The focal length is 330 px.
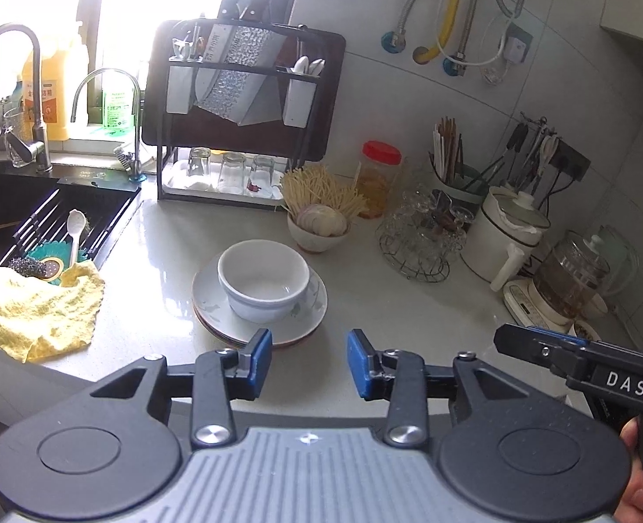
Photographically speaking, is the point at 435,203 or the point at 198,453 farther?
the point at 435,203

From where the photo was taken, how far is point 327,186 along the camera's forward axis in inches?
23.65

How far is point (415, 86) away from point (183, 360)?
0.73m

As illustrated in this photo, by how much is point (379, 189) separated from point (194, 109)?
45.0cm

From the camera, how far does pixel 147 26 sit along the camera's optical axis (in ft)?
2.00

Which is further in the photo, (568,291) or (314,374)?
(568,291)

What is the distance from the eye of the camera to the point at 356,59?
63.1 cm

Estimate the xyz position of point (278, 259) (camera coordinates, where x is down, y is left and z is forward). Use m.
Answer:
(-0.003, 0.062, 0.475)

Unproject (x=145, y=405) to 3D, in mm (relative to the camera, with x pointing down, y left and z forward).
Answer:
(34, 41, 64)

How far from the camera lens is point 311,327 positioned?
41.3 centimetres

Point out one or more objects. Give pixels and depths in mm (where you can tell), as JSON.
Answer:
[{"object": "dark sink", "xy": [13, 213]}, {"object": "red-lidded jar", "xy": [379, 178], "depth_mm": 734}, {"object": "chopstick holder", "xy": [459, 192], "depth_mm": 731}, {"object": "yellow cloth", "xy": [35, 310], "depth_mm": 335}, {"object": "black dish rack", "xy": [223, 65], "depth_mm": 479}, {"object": "pale countertop", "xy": [399, 301], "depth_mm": 584}]

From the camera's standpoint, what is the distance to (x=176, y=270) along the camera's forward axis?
0.49 m

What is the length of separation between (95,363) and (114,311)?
0.09m

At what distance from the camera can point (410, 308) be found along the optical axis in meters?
0.57

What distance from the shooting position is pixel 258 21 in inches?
17.18

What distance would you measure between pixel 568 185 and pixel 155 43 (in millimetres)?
1241

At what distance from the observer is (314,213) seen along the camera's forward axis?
1.789 ft

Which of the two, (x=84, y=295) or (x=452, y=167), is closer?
(x=84, y=295)
